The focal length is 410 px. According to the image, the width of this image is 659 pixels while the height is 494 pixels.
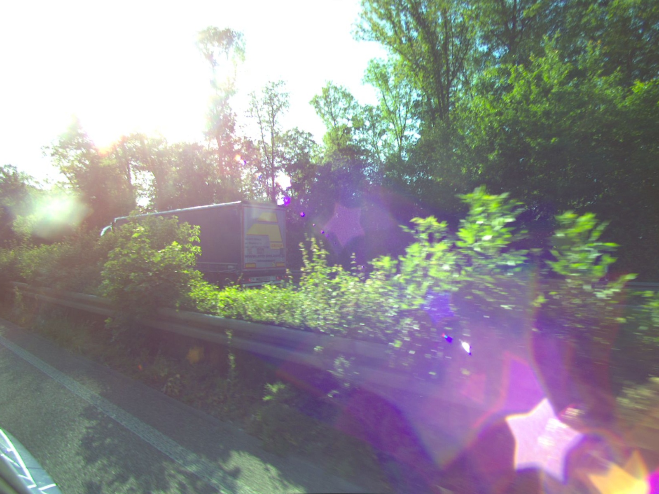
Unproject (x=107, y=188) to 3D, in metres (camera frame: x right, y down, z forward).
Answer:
(-30.06, -7.75, 56.56)

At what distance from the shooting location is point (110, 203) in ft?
184

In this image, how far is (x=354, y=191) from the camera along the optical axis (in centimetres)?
2972

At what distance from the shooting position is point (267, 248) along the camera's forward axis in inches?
642

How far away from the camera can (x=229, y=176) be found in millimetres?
55904

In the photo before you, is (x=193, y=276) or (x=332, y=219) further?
(x=332, y=219)

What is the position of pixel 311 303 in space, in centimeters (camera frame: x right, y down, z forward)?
(-67, 207, 1555)

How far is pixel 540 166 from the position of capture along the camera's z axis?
19786mm

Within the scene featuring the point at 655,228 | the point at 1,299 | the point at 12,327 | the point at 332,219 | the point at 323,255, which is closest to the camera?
the point at 323,255

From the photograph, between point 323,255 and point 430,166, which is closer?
point 323,255

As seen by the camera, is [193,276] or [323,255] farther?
[193,276]

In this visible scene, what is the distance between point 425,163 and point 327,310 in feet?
47.6

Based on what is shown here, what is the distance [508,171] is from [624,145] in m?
4.63

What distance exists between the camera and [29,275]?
9779 millimetres

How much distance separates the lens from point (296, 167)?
37097 mm

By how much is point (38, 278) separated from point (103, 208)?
53249 mm

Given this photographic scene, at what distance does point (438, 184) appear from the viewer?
76.1 feet

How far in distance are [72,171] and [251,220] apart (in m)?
62.0

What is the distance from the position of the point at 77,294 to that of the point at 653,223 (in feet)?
60.6

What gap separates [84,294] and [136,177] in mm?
56809

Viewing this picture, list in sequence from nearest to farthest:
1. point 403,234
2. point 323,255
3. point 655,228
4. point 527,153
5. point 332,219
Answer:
point 323,255
point 655,228
point 527,153
point 403,234
point 332,219

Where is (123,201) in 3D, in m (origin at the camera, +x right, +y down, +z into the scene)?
(-27.79, -6.03, 56.30)

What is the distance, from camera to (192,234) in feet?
34.8
